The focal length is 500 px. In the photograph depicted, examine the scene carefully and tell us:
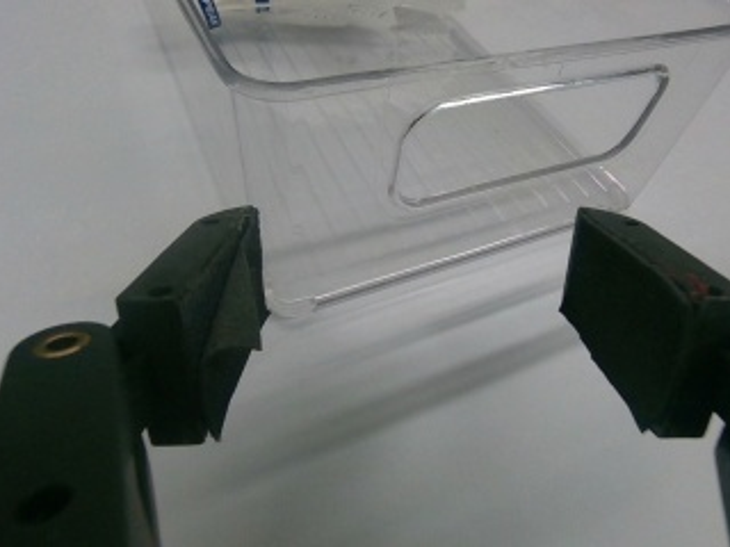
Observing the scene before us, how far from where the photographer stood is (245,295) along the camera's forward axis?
96mm

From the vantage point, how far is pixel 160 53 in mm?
233

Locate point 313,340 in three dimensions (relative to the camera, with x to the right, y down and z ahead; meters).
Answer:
(-0.015, 0.020, 0.151)

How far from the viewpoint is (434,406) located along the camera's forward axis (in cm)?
14.2

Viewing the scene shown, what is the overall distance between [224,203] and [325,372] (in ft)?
0.25

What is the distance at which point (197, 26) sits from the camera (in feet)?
0.33

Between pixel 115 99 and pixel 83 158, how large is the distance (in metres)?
0.04

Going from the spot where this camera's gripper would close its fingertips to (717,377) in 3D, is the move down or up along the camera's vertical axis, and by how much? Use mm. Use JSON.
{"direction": "down", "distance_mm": 21}

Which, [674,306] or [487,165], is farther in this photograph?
[487,165]

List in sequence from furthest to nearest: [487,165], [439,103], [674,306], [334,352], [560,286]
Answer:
1. [487,165]
2. [560,286]
3. [334,352]
4. [439,103]
5. [674,306]

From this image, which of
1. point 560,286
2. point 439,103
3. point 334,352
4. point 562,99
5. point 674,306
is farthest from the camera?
point 562,99

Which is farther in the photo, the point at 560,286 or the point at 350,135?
the point at 560,286

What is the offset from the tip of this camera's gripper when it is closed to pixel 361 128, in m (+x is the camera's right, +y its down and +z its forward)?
(-0.012, -0.027, 0.002)

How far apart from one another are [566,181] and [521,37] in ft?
0.49

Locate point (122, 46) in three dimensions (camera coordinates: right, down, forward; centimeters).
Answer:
(-11.2, -10.5, 23.3)

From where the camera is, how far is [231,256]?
9.1 centimetres

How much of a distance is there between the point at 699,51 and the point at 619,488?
0.405 feet

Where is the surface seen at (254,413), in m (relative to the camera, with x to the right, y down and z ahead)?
(-0.030, 0.038, 0.136)

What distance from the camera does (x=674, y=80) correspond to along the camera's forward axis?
0.14 meters

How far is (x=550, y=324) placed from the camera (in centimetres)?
16.3

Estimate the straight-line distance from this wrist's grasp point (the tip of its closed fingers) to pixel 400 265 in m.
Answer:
0.06

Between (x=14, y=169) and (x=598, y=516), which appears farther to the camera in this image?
(x=14, y=169)

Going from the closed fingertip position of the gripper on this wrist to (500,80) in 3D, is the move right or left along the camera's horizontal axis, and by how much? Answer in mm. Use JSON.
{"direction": "right", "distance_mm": 20}

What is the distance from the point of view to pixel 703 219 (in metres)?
0.20

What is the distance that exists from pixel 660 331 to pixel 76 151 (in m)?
0.20

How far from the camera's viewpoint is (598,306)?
9.6 cm

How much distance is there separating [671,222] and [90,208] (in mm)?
223
